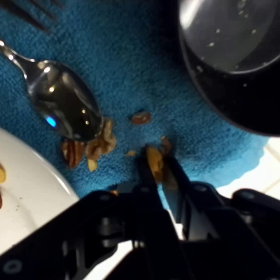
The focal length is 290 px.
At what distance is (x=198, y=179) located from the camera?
0.189 meters

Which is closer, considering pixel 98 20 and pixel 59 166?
pixel 98 20

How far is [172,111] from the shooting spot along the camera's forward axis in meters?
0.163

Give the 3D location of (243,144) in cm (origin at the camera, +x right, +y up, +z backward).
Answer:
(6.1, -0.2, -17.8)

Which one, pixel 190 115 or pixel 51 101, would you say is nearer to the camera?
pixel 51 101

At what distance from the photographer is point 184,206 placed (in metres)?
0.134

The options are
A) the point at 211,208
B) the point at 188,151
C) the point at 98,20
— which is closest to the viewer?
the point at 211,208

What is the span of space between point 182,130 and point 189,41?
4.9 centimetres

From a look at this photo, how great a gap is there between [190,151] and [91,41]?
0.283 ft

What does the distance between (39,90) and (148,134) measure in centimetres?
6.6

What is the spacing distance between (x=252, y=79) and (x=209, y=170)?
2.34 inches

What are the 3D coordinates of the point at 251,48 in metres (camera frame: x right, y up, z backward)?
(0.056, 0.046, -0.153)

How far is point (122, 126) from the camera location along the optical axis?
0.162 meters

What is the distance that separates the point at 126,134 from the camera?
0.542 feet

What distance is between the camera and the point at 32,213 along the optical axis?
0.169 meters

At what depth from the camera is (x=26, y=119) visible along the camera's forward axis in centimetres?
15.0

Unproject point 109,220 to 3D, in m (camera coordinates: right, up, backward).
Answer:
(-0.012, -0.033, -0.115)

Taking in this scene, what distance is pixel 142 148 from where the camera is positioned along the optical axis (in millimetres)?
171

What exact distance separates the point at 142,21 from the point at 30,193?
11.1cm

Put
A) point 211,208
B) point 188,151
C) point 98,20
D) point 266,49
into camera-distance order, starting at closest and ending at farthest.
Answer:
point 211,208 → point 98,20 → point 266,49 → point 188,151

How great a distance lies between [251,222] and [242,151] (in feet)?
0.212

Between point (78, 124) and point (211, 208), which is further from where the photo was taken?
point (78, 124)

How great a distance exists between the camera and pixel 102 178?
0.176m
